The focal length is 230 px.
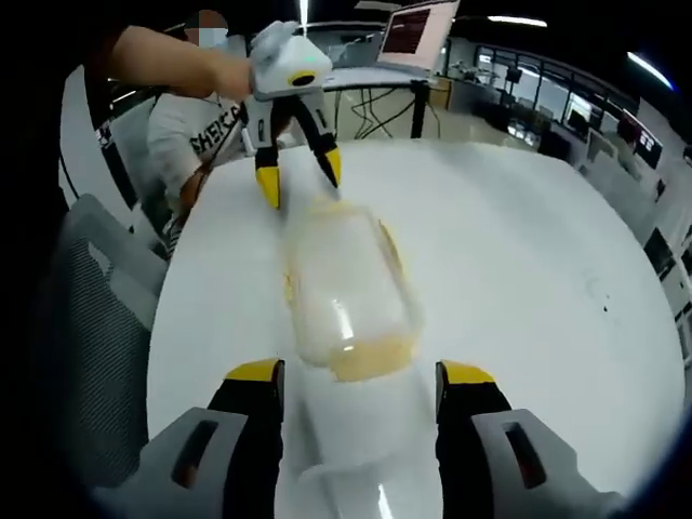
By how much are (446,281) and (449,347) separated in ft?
0.23

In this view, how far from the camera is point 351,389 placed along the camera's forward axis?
0.16m

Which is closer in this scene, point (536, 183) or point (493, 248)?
point (493, 248)

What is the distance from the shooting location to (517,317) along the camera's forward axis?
192 mm

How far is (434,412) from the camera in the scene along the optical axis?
14.4 centimetres

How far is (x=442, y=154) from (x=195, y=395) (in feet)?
1.83

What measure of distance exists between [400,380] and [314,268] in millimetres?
135

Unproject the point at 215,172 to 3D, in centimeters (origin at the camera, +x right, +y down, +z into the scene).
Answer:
(-28.9, -19.0, 39.0)

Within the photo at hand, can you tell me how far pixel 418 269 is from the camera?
0.23 metres

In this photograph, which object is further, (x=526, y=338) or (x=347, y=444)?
(x=526, y=338)

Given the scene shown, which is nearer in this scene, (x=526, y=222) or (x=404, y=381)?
(x=404, y=381)

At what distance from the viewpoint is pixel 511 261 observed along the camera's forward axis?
238 mm

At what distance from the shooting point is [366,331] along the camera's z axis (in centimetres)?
18.9

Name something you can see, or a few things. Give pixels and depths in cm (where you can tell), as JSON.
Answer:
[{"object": "laptop", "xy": [416, 32]}, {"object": "seated person", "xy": [205, 136]}, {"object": "container", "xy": [346, 287], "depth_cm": 21.7}, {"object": "chair", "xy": [87, 324]}]

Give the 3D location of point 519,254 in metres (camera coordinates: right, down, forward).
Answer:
(0.218, -0.011, 0.245)

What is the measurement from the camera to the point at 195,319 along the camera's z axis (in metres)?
0.19

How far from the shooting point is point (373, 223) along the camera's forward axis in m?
0.27

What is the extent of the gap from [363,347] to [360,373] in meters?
0.02
